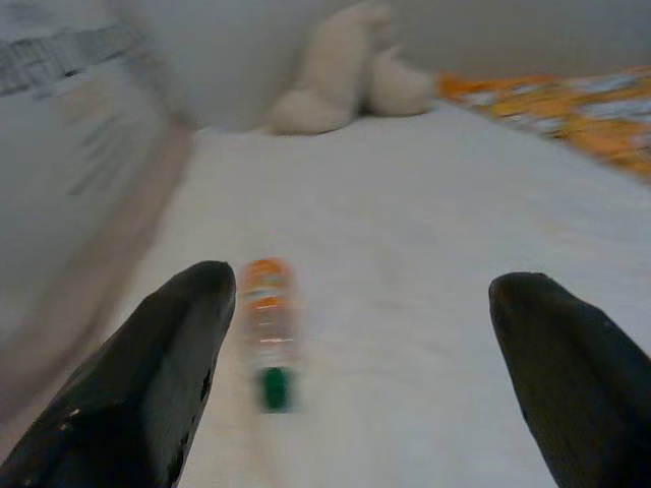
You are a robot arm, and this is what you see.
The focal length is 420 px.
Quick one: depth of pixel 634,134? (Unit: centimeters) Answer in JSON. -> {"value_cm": 80.2}
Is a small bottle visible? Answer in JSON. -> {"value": true}
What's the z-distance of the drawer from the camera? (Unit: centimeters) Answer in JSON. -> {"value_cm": null}
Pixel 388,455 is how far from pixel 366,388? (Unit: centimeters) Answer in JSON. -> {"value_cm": 6.4}
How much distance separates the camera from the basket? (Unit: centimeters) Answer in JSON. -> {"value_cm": null}
